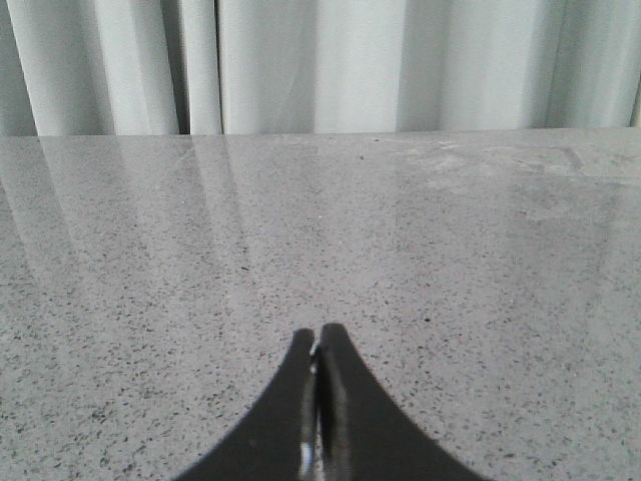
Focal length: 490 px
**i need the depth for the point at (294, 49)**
62.1 cm

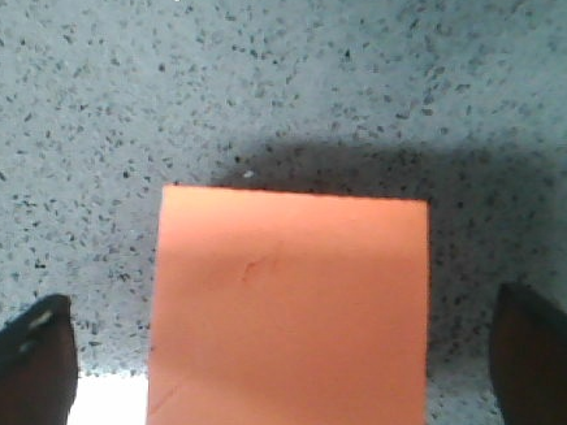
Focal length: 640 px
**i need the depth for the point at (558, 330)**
9.6 cm

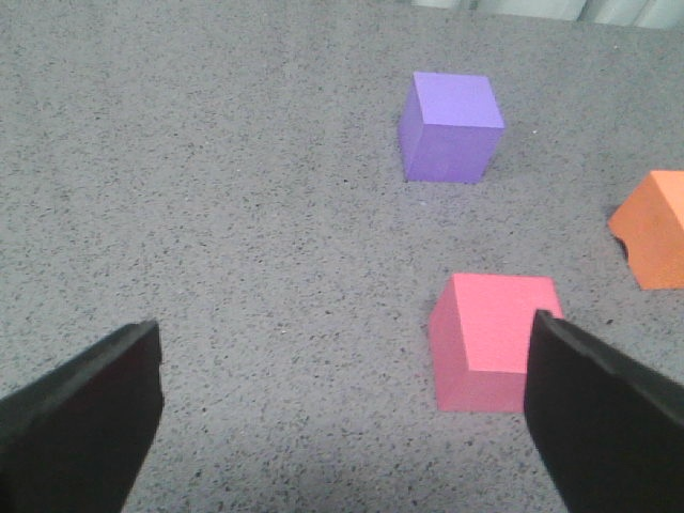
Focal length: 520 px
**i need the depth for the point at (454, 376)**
28.6 cm

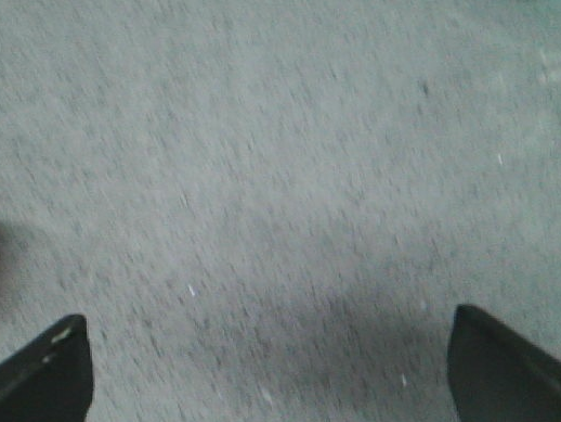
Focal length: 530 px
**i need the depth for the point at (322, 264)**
36.0 cm

